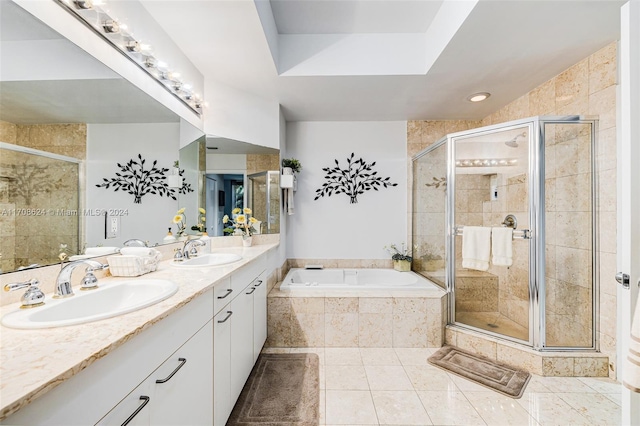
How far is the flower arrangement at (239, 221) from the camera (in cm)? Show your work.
Edges: (222, 222), (261, 222)
Physical size ≈ 36.0 cm
Apparent size = 261 - 222 = 39 px
Focal length ≈ 280 px
Distance = focal length × physical size / apparent size = 280 × 36.0 / 39 = 258.5 cm
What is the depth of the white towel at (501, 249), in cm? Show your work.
Edges: (502, 226), (501, 266)
Physical size ≈ 32.3 cm
Apparent size = √((502 - 501)² + (266 - 226)²) = 40 px
Distance = focal length × physical size / apparent size = 280 × 32.3 / 40 = 226.1 cm
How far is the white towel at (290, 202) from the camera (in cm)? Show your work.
Edges: (290, 187), (290, 215)
Physical size ≈ 29.7 cm
Apparent size = 215 - 187 = 28 px
Distance = focal length × physical size / apparent size = 280 × 29.7 / 28 = 297.0 cm
